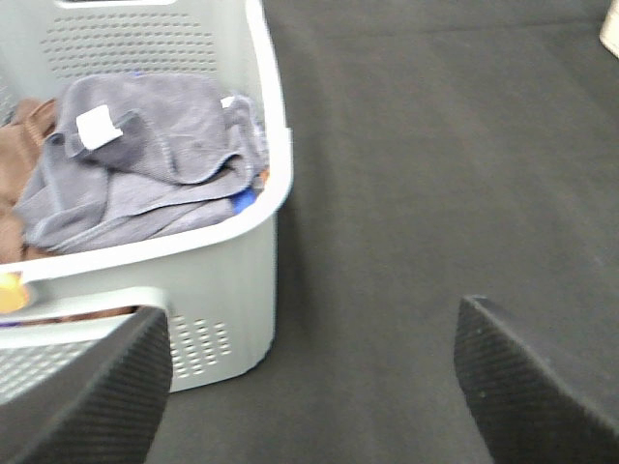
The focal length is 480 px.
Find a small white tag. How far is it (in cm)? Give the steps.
Position in the image: (98, 130)
Edges: (89, 110), (105, 143)
Span in pixels = √((105 − 89)² + (143 − 110)²) = 37 px
Physical span ≈ 2.7 cm
Depth = focal length × physical span / span in pixels = 480 × 2.7 / 37 = 35.0 cm
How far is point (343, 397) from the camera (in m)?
0.356
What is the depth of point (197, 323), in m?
0.275
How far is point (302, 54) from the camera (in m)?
0.667
